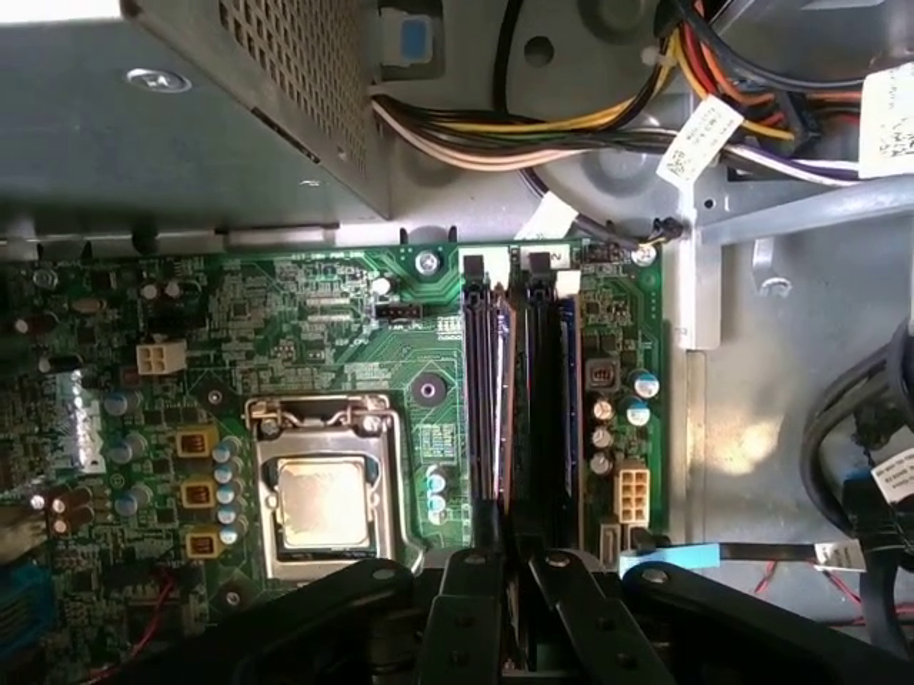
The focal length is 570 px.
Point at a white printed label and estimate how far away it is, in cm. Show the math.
Pixel: (716, 120)
Edge pixels: (680, 130), (715, 157)
Size in the image = sqrt((715 - 680)^2 + (157 - 130)^2) = 44 px
True size: about 1.3 cm
Depth = focal length * true size / size in the image = 570 * 1.3 / 44 = 16.8 cm
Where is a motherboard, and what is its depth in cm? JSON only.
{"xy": [233, 427], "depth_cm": 19.8}
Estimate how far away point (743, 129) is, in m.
0.160
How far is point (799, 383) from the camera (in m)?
0.208
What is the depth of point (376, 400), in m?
0.193
